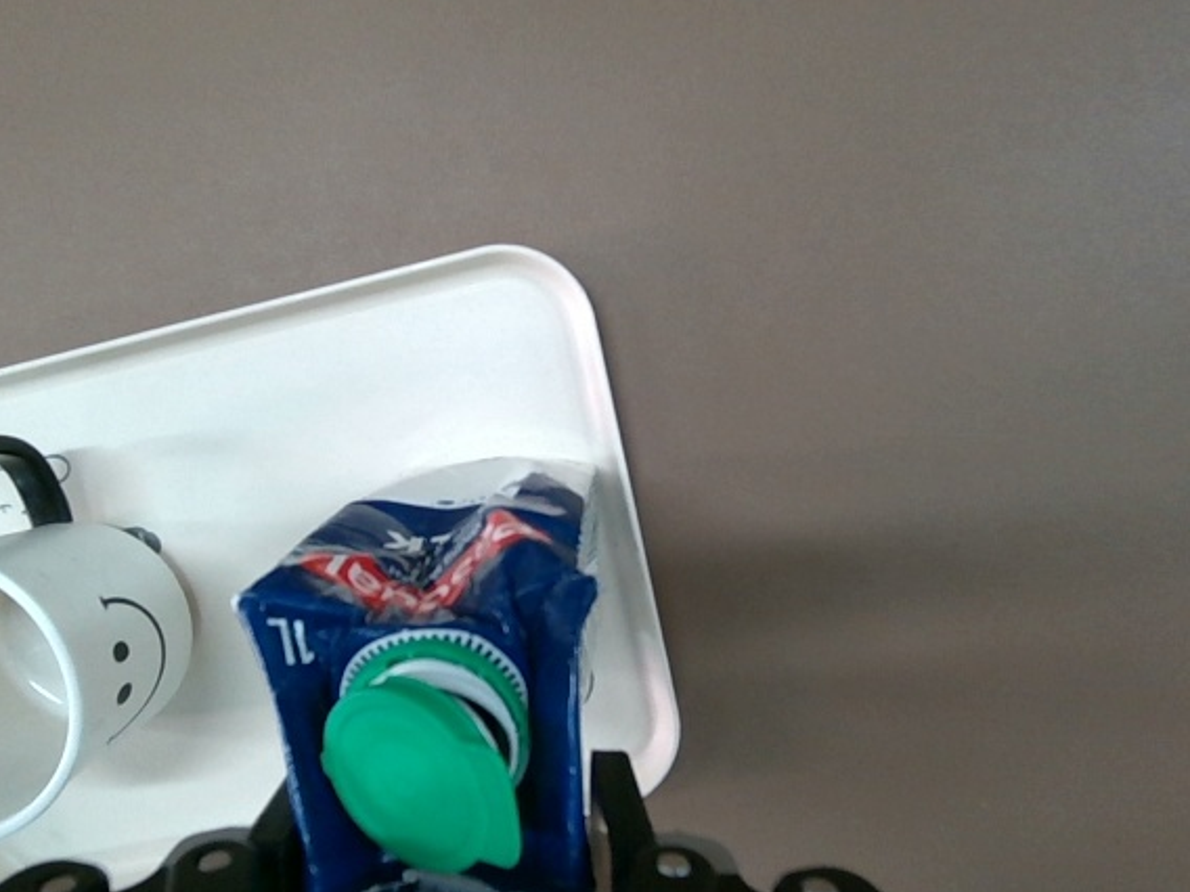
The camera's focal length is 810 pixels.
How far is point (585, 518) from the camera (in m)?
0.204
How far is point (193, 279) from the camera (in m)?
0.315
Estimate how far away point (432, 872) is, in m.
0.123
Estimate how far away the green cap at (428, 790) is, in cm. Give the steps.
Physical span: about 3.1 cm
Edge pixels: (361, 690), (476, 862)
Span in the image = sqrt((476 - 361)^2 + (862 - 690)^2) = 207 px
Distance = focal length * physical span / span in the image = 810 * 3.1 / 207 = 12.1 cm
